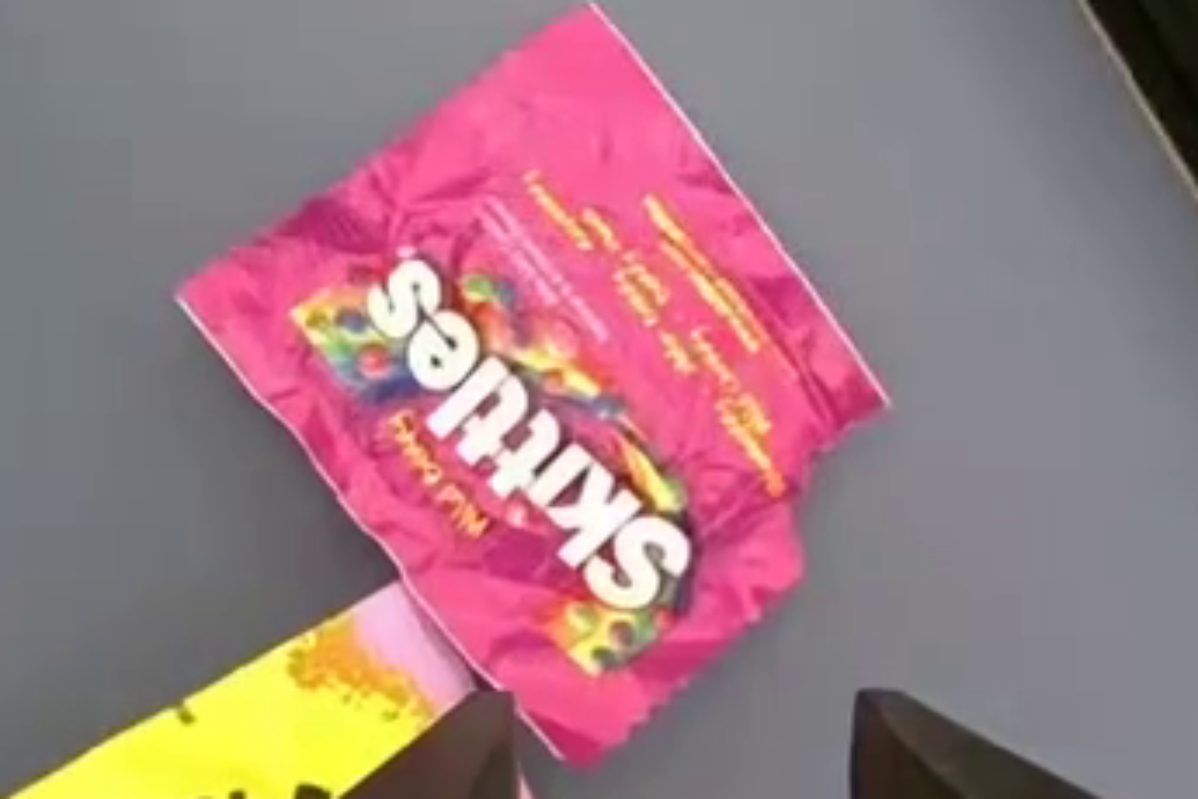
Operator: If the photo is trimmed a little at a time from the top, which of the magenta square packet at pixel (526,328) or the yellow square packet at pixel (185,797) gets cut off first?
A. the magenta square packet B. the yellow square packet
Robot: A.
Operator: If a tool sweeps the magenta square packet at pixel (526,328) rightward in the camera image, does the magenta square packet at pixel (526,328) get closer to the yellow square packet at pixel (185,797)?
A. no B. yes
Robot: A.
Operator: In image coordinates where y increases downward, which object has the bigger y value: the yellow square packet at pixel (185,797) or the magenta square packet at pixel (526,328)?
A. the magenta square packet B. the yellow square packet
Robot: B.
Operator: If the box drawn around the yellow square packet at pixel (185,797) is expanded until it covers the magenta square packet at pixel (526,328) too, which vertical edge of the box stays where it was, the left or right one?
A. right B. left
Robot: B.
